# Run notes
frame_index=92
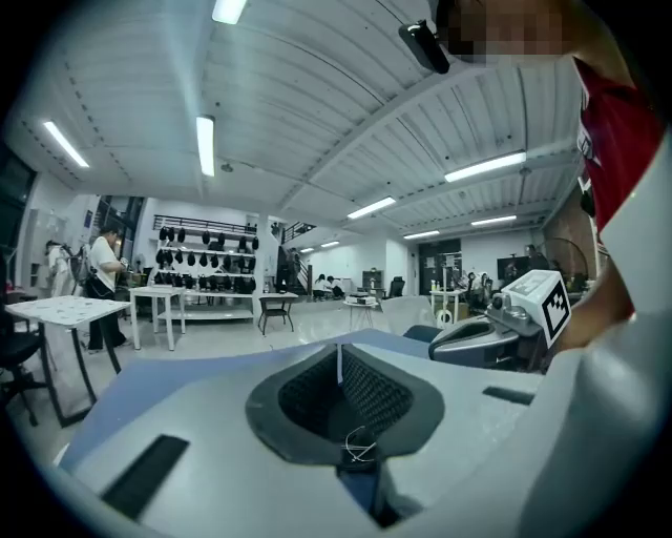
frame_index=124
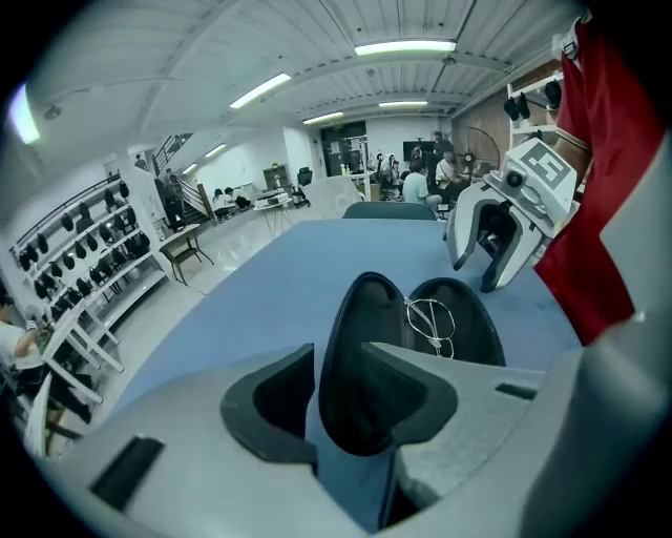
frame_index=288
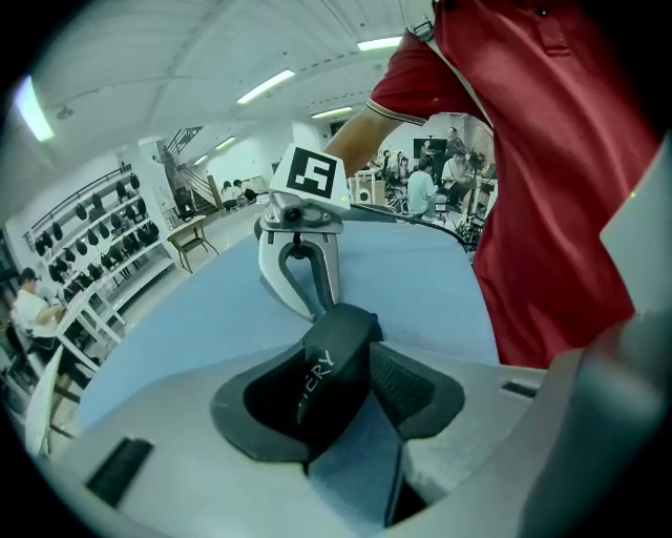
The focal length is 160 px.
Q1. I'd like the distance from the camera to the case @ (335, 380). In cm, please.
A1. Around 9 centimetres

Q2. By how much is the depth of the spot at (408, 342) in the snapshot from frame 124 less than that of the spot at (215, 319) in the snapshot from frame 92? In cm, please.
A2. 255 centimetres

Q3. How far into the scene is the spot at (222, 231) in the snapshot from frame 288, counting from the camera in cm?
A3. Around 319 centimetres

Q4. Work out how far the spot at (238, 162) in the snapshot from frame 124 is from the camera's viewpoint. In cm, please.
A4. Around 391 centimetres

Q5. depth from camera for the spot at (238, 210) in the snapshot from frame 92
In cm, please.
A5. Around 329 centimetres

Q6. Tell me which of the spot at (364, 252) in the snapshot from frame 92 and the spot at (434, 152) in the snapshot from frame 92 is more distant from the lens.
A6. The spot at (364, 252) in the snapshot from frame 92

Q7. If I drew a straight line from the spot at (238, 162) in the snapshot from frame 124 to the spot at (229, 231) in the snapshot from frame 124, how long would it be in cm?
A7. Around 245 centimetres

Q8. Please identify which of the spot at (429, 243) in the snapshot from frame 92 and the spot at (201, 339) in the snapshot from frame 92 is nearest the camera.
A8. The spot at (201, 339) in the snapshot from frame 92

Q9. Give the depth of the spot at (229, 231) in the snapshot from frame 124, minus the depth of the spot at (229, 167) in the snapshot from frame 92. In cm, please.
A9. 153 centimetres

